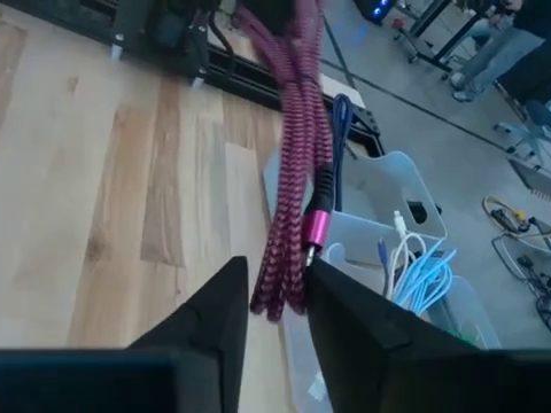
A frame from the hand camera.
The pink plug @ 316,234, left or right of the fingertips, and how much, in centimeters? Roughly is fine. 1 cm to the right
